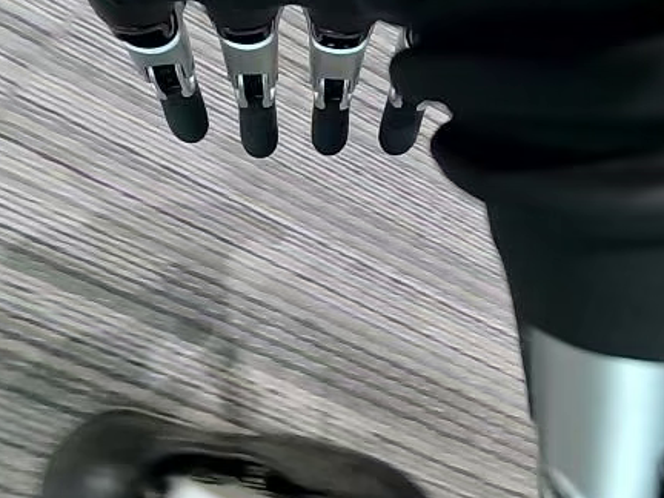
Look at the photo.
Pixel column 300, row 258 vs pixel column 634, row 341: is the first one nearer the camera? (Y/N)
Answer: N
How far away from the viewer does pixel column 646, row 408 sit (cm)?
Answer: 7.1cm
whats closer to the camera pixel column 355, row 242 or pixel column 157, row 343
Answer: Pixel column 157, row 343
Guess how far pixel column 119, row 361 is from the lens. In cm, please.
Answer: 27.6cm
What distance is pixel column 105, row 269 from the camera at (cm)?
Answer: 28.4cm
